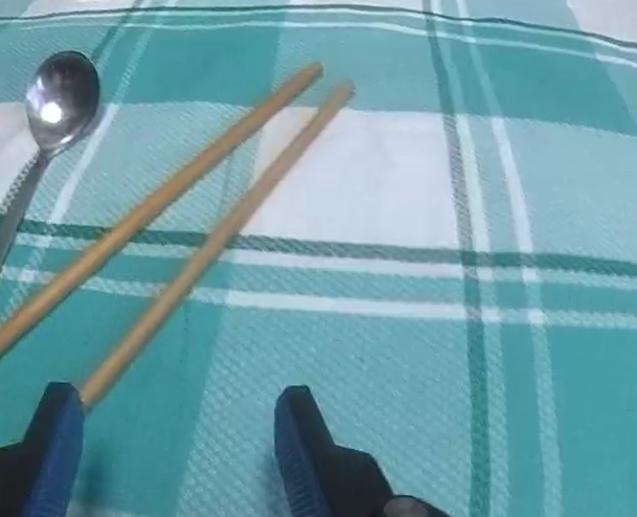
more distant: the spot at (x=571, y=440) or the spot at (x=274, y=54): spot at (x=274, y=54)
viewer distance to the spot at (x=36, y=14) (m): 0.31
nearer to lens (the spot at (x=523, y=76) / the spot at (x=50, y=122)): spot at (x=50, y=122)
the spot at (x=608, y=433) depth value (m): 0.16
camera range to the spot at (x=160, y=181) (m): 0.22
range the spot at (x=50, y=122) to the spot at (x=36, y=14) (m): 0.14
